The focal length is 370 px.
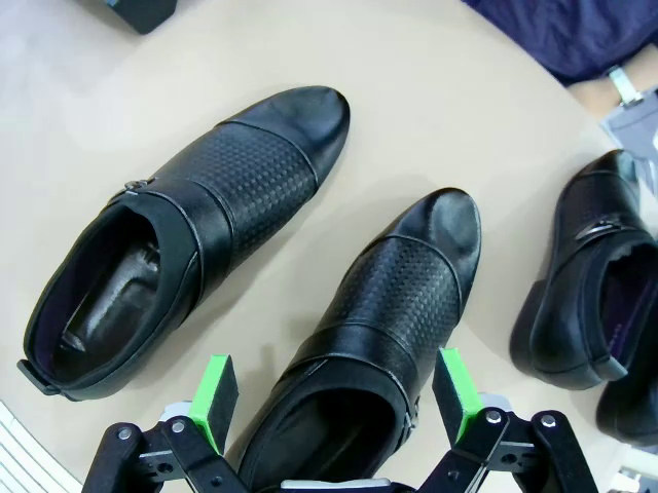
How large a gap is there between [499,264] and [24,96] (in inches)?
18.15

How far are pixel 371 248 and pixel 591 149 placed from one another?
291mm

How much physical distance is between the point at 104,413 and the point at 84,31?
1.141 feet

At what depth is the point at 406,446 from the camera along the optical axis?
25.6 cm

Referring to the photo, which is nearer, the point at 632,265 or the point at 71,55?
the point at 632,265

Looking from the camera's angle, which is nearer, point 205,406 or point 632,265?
point 205,406

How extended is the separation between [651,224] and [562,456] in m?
0.429

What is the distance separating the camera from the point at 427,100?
0.984ft

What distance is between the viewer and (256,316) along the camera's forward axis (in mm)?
255

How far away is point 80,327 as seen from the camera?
6.79 inches

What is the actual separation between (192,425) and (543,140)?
0.370 meters

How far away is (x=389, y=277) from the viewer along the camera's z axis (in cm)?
21.7

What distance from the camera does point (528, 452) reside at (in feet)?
0.273

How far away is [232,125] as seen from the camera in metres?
0.238

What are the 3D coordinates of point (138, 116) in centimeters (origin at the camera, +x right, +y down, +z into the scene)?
(-15.3, -11.1, 26.2)

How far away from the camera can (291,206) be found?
0.772ft

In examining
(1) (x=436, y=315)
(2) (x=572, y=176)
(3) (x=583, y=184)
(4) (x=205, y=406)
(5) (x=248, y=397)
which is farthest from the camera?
(2) (x=572, y=176)

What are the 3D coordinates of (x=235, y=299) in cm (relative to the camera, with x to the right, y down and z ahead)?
(-6.4, 3.1, 25.5)

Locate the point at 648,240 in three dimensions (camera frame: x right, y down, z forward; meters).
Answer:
(0.250, -0.010, 0.216)

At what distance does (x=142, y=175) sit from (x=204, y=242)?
125mm

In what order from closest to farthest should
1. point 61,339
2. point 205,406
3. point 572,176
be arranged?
1. point 205,406
2. point 61,339
3. point 572,176

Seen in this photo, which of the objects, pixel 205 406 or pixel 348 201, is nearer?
pixel 205 406

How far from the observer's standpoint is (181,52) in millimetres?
275
